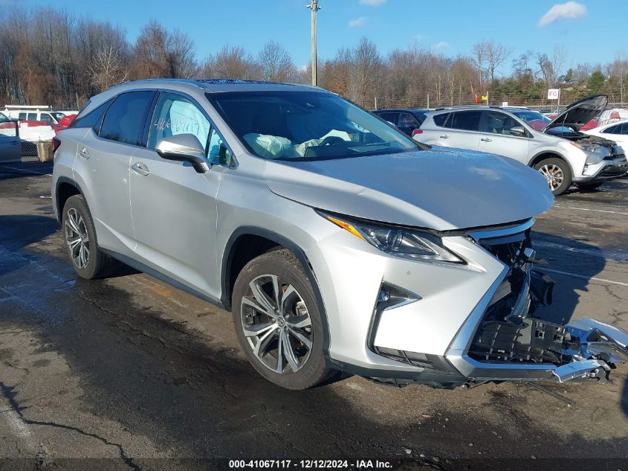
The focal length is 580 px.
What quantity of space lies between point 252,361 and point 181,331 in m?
1.06

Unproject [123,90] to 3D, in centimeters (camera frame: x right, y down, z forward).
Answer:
(-170, -130, 520)

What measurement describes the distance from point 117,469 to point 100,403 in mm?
704

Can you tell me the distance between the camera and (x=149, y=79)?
5035mm

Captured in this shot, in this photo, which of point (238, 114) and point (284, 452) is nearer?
point (284, 452)

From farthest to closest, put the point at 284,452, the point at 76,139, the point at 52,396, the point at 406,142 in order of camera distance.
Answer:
1. the point at 76,139
2. the point at 406,142
3. the point at 52,396
4. the point at 284,452

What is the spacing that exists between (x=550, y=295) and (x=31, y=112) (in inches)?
1121

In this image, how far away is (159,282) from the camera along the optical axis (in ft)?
18.9

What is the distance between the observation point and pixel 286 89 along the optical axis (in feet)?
14.9

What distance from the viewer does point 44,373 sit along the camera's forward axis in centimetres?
382

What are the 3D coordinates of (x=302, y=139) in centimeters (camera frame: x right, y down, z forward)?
(-8, -66, 398)

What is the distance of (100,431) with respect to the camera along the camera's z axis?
3121 millimetres

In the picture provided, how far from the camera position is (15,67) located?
57.6 metres

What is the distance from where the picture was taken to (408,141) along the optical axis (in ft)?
14.6

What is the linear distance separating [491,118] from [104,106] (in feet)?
31.0

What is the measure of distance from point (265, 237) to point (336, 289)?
2.05 feet

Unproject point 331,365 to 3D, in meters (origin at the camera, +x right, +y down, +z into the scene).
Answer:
(0.09, 0.68, 3.04)

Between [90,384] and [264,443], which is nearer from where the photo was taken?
[264,443]

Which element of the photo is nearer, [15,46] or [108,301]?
[108,301]

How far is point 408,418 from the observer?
3230 millimetres

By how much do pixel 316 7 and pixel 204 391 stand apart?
2713cm

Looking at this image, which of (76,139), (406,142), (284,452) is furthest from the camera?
(76,139)

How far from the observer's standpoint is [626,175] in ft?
51.5
